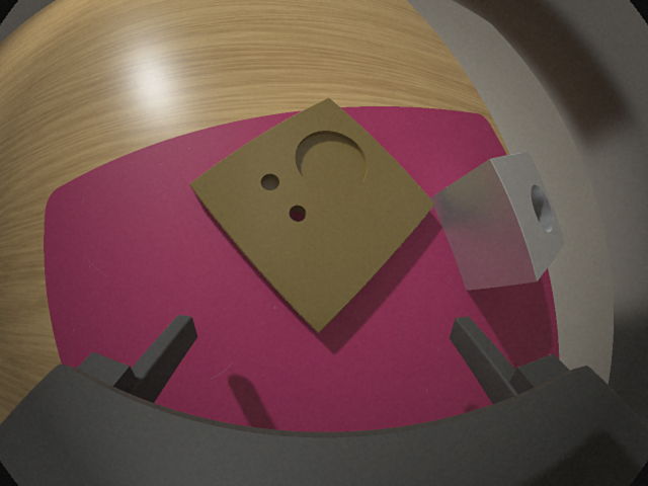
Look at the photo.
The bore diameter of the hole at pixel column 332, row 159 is 0.040 m.
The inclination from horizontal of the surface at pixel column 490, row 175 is 90 degrees.
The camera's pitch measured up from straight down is 18 degrees.
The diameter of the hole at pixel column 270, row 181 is 0.009 m.
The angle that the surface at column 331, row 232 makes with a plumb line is 90 degrees.
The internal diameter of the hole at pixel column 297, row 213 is 0.008 m.
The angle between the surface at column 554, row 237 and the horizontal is 1 degree.
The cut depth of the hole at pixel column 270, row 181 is 0.005 m.
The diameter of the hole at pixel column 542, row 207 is 0.028 m.
